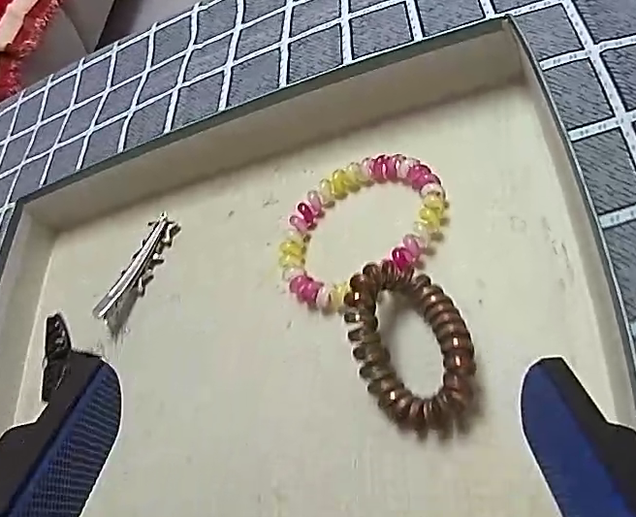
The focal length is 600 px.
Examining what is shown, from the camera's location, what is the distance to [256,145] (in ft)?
0.925

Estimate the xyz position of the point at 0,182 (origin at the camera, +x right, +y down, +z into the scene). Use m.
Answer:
(-0.254, -0.056, 0.427)

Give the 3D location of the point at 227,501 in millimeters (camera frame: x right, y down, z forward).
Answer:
(-33, 91, 208)

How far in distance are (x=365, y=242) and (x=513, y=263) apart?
60 mm

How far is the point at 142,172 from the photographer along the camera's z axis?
300 millimetres

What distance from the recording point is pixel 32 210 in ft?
1.069

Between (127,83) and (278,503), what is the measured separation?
1.063 feet

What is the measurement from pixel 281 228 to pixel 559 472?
18.5 centimetres

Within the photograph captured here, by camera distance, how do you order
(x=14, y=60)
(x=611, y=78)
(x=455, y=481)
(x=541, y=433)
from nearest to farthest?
1. (x=541, y=433)
2. (x=455, y=481)
3. (x=611, y=78)
4. (x=14, y=60)

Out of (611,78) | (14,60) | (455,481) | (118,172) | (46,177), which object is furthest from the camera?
(14,60)

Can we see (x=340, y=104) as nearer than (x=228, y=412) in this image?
No

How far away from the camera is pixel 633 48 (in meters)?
0.225

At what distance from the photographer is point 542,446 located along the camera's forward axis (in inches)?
3.92

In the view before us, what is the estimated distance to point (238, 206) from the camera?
279mm

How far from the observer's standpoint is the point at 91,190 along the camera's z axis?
31.2 centimetres

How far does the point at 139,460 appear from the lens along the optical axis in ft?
0.767

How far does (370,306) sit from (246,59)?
0.678ft

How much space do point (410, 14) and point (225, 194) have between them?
0.139 meters

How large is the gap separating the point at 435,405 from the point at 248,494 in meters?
0.077

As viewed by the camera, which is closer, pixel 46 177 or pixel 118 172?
pixel 118 172

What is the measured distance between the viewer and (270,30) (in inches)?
13.89

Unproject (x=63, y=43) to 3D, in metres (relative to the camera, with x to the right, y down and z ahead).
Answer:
(-0.618, -0.510, 1.282)

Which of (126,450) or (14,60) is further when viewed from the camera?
(14,60)
